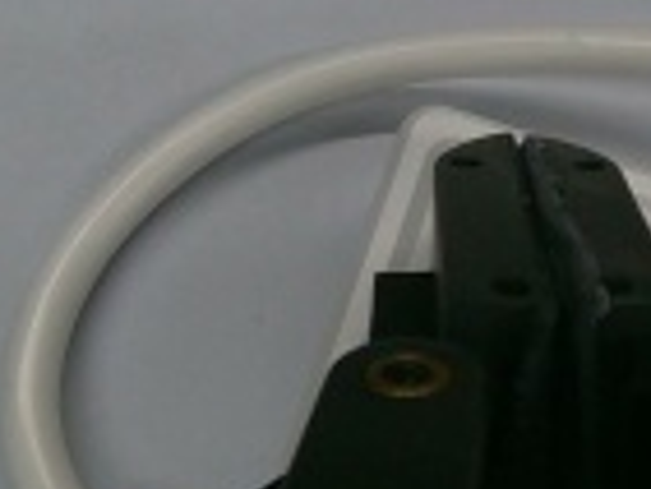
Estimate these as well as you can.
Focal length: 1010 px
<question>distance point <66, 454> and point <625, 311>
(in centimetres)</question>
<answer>About 7.7 centimetres.</answer>
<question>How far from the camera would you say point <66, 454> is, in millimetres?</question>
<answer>Point <66, 454> sits about 129 millimetres away.</answer>
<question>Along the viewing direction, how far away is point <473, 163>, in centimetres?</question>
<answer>Maybe 10.4 centimetres.</answer>
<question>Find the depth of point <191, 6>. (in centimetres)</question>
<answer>Its depth is about 15.5 centimetres.</answer>
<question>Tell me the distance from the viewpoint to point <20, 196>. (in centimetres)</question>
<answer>Looks like 14.7 centimetres.</answer>
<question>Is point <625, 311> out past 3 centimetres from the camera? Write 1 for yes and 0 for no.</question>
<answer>1</answer>
